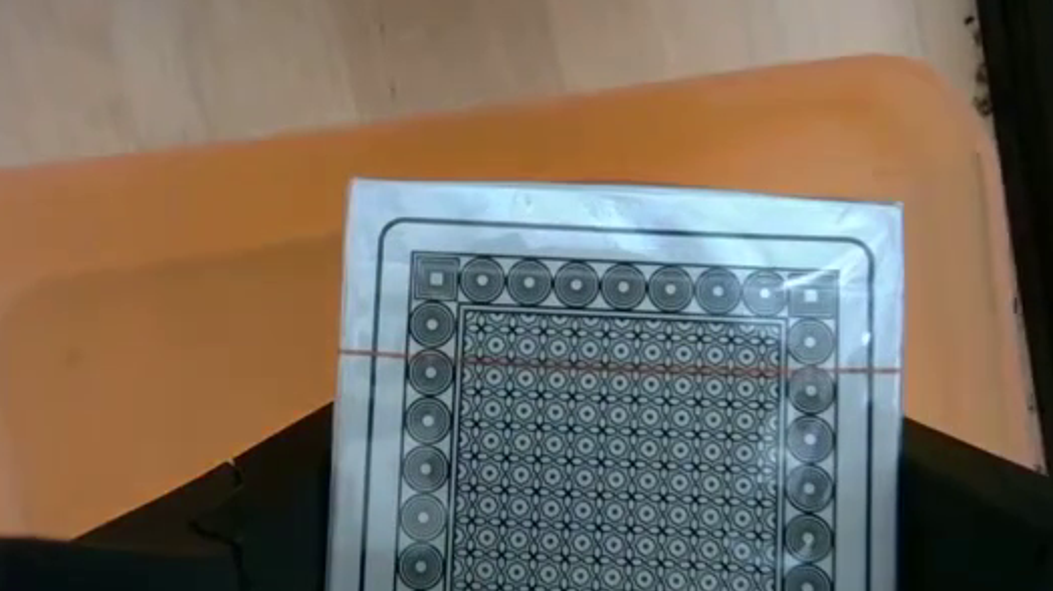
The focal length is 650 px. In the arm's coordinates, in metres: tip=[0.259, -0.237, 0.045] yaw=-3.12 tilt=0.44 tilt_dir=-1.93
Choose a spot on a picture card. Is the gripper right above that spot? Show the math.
Picture card: at (619, 390)
Spot straight below the gripper: (584, 405)
Gap right in the image ≈ -0.005 m (as if seen from straight overhead; perspective puts the point's pixel right of the landing spot)
Gap up in the image ≈ 0.005 m
Image right, in the arm's axes = (cos(yaw), sin(yaw)) = (cos(-3.12), sin(-3.12)) = (-1.000, -0.022)
Image up, in the arm's axes = (-sin(yaw), cos(yaw)) = (0.022, -1.000)
Move = gap right · image right + gap up · image up = -0.005 · (-1.000, -0.022) + 0.005 · (0.022, -1.000) = (0.005, -0.005) m
Target = tip + move = (0.259, -0.237) + (0.005, -0.005) = (0.264, -0.242) m
Distance to move = √(0.005² + (-0.005)²) = 0.007 m
Lined up (within 0.02 m)? 0.007 < 0.02, so yes
